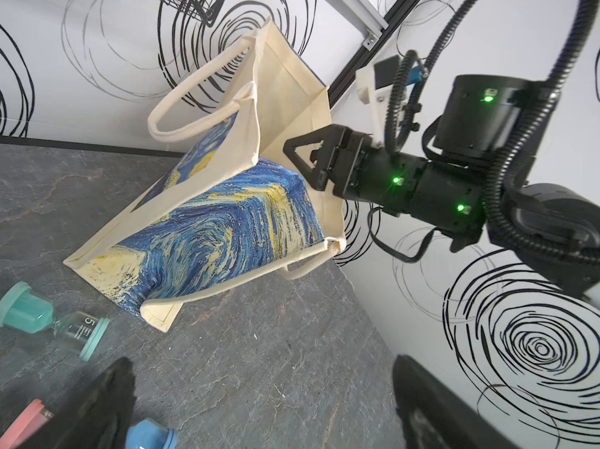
lateral correction for the teal hourglass near [46, 322] - 23.2 cm left
gripper advance needed to reach the teal hourglass near [46, 322] - 15.2 cm
